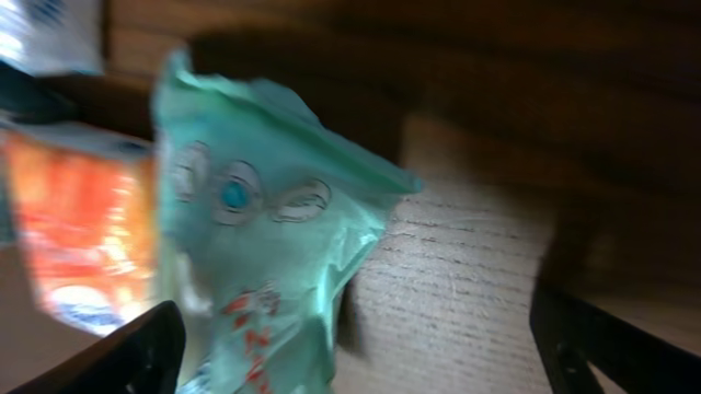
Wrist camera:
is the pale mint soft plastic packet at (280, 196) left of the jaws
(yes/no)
yes
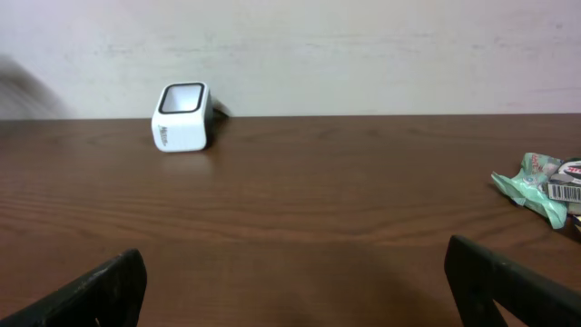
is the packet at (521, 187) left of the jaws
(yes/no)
no
